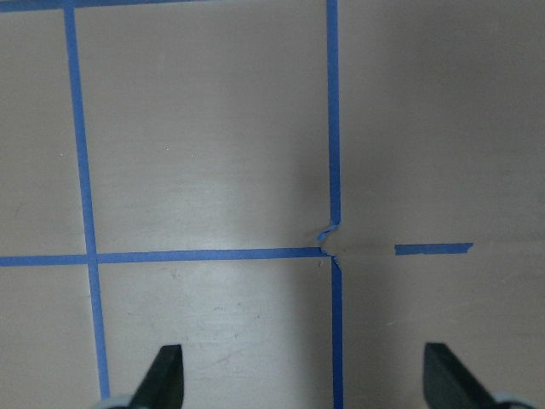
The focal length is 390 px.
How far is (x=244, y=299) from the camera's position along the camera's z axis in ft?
1.289

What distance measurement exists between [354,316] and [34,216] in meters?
0.333

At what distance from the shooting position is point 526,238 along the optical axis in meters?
0.376

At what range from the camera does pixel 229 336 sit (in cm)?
39.8

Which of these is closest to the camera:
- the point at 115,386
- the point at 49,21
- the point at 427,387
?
the point at 427,387

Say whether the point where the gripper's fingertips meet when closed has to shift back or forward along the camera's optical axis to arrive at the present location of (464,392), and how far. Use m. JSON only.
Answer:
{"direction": "back", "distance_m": 0.047}

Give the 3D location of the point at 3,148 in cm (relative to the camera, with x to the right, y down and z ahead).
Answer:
(-26.5, -5.4, 38.2)

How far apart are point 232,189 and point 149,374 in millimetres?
267

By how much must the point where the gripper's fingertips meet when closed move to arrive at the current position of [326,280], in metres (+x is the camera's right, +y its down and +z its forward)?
(0.038, 0.017, 0.227)

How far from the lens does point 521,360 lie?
15.41 inches

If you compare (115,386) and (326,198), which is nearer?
(326,198)

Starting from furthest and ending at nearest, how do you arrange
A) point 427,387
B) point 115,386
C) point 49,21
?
point 115,386 > point 49,21 > point 427,387

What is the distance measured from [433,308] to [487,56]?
242 millimetres

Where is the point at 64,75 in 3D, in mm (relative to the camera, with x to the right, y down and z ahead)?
(-200, -122, 371)

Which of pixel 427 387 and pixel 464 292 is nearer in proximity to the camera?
pixel 427 387

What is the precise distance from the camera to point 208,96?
1.211 feet

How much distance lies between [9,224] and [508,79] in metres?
0.498

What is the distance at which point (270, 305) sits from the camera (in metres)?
0.393

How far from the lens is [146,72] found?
368 mm

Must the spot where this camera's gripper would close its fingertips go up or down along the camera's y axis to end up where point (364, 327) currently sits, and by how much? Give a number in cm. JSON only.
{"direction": "down", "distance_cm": 6.5}

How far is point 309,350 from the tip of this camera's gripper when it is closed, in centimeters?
25.4

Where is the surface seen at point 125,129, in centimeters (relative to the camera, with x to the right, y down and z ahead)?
(-14.4, -7.1, 37.6)

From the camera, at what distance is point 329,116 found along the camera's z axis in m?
0.368

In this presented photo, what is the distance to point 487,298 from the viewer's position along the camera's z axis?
0.385 m

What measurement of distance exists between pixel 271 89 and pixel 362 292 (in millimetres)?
214

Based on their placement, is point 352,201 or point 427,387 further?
point 352,201

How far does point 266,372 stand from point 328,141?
24.1 cm
